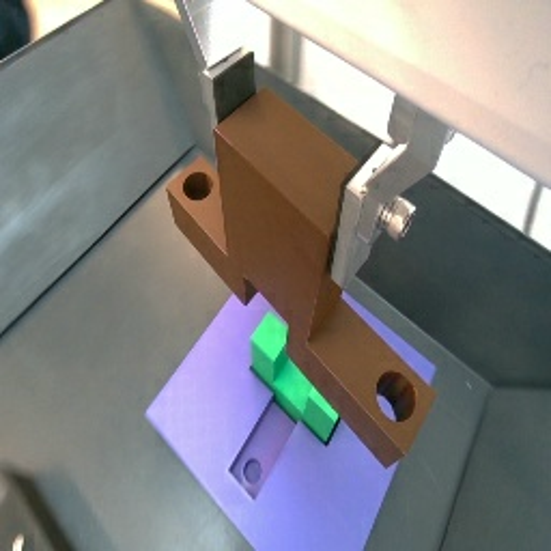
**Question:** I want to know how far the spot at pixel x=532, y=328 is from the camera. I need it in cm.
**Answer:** It's roughly 36 centimeters from the lens.

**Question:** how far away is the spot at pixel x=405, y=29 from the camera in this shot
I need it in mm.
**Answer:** It's 66 millimeters away.

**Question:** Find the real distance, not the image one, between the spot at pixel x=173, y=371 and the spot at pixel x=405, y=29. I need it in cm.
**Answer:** Just about 41 centimeters.

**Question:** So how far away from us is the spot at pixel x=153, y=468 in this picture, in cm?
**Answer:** The depth is 38 centimeters.

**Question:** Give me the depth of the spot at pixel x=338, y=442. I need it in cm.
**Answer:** Roughly 35 centimeters.

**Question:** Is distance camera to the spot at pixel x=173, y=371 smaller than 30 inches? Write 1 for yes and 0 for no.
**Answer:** 1

